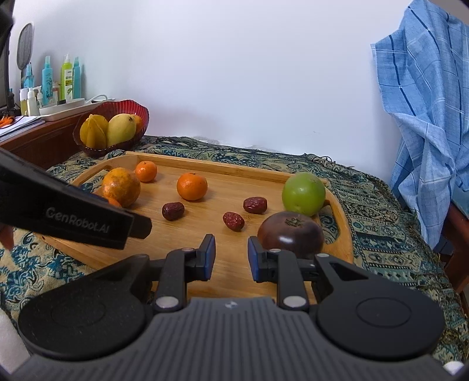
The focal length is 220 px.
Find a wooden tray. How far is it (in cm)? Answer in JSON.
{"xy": [232, 184], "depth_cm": 34.7}
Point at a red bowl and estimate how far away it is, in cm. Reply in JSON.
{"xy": [110, 109], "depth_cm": 56.3}
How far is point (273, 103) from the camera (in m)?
0.60
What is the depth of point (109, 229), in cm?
9.7
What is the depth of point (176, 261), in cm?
8.3
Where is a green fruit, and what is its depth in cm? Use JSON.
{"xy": [303, 193], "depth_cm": 25.6}
